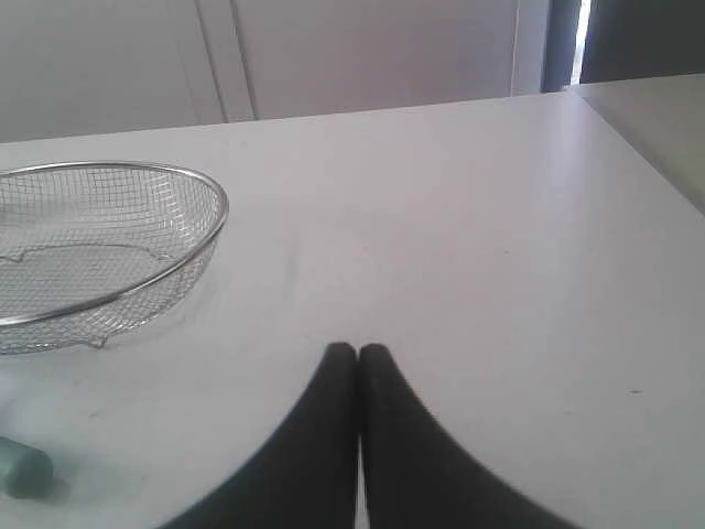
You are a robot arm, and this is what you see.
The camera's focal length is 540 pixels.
The basket at (108, 241): still ahead of the fingertips after they advance 20 cm in the direction they face?
[1] No [2] Yes
2
Where is the basket at (108, 241) left-right relative to the gripper fingers, and how far?
[1] left: 20.9 cm [2] right: 20.9 cm
1
